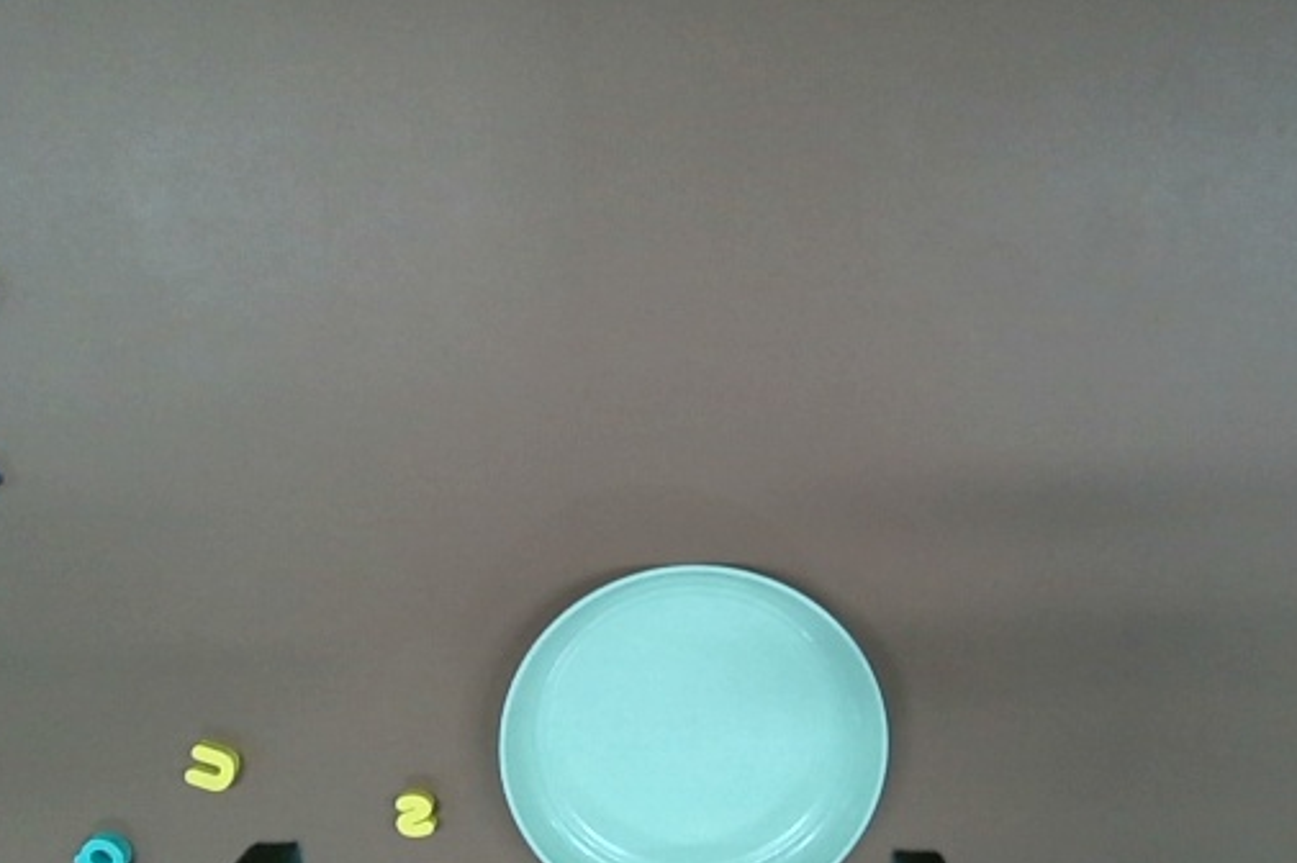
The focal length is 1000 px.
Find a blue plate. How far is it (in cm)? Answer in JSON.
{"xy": [697, 717], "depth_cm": 52.3}
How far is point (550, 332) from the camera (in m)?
0.49
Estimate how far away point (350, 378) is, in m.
0.49
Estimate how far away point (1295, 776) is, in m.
0.53
